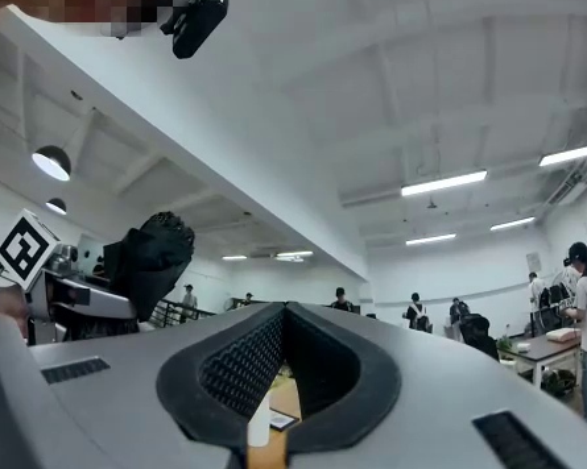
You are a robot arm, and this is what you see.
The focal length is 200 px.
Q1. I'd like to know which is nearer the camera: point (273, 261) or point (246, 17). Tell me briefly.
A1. It's point (246, 17).

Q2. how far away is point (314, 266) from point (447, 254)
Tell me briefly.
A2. Best guess: 4.44 m.

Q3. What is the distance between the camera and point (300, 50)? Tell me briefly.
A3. Roughly 1.78 m.

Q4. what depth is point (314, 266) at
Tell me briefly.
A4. Its depth is about 7.18 m.

